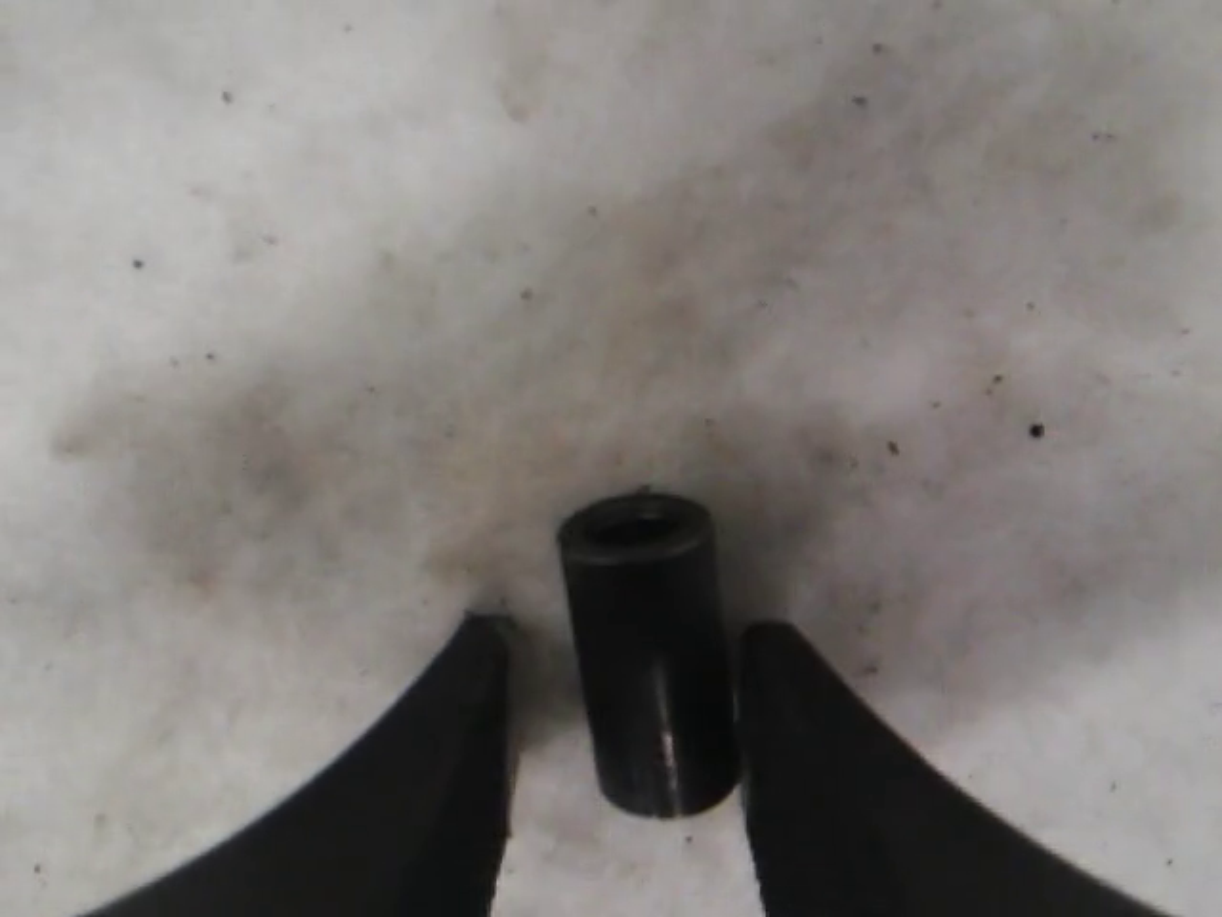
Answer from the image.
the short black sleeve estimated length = 0.037 m
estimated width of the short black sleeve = 0.017 m
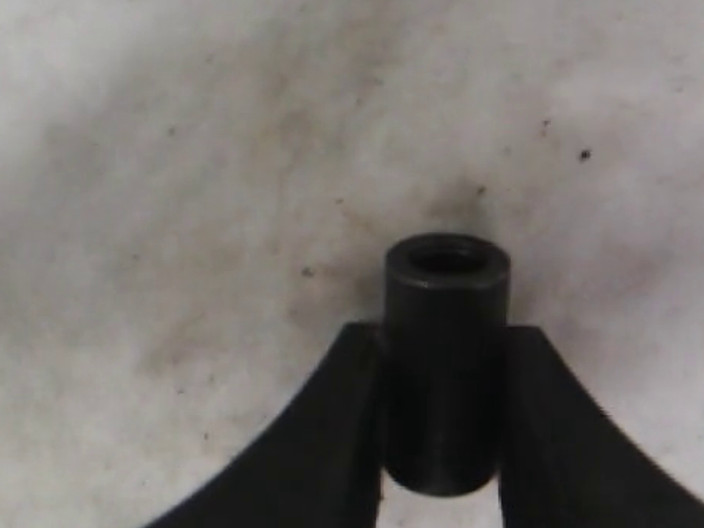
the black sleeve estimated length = 0.036 m
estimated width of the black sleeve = 0.015 m
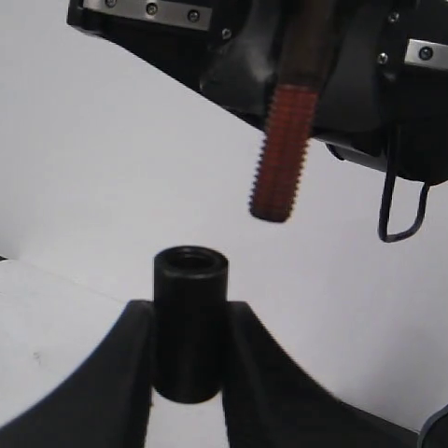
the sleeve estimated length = 0.036 m
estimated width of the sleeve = 0.017 m
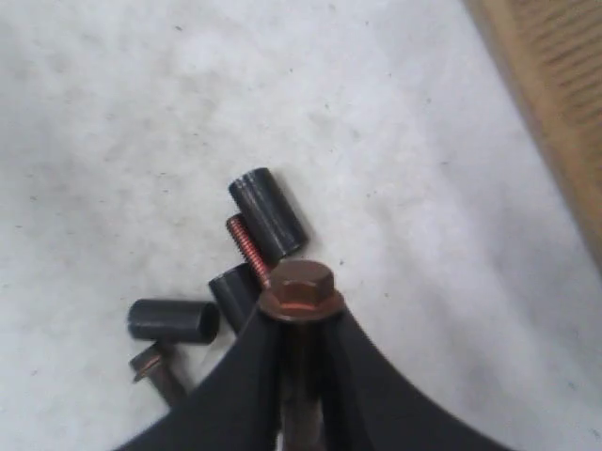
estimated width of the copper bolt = 0.018 m
